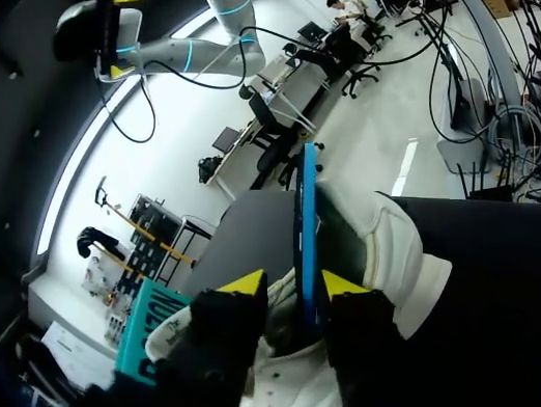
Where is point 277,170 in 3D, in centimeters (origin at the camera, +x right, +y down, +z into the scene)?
(9.6, -47.4, 315.3)

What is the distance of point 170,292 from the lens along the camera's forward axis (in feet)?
1.758

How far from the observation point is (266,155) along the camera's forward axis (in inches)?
90.09

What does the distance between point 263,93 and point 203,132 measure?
103.1cm

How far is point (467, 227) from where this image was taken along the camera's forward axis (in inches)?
5.00

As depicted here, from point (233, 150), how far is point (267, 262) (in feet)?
8.047

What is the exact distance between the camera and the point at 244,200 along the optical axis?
2.392ft

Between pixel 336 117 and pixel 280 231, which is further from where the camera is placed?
pixel 336 117

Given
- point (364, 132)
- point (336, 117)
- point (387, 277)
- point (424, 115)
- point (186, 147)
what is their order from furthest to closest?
point (186, 147), point (336, 117), point (364, 132), point (424, 115), point (387, 277)

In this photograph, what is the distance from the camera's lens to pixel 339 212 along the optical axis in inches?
4.96

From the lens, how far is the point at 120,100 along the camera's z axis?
2.330 metres

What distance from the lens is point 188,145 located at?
2.937m

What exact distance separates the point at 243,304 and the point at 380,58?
3.640 metres

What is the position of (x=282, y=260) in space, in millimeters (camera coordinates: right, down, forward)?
(18, 90, 339)

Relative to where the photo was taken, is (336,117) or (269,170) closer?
(269,170)

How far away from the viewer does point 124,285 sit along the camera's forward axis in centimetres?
237.2

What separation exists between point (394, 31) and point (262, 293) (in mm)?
4651
